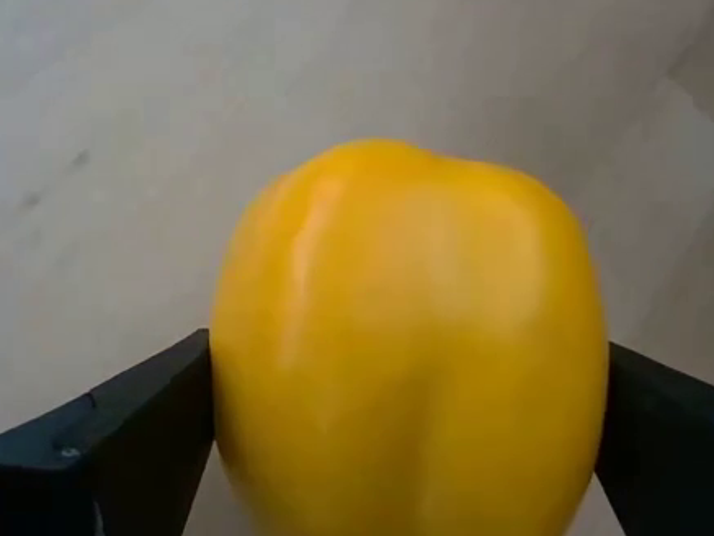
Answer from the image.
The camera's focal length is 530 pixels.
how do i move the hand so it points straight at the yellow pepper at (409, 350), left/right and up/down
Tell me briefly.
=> Jog 0.1 centimetres to the right and 1.7 centimetres up.
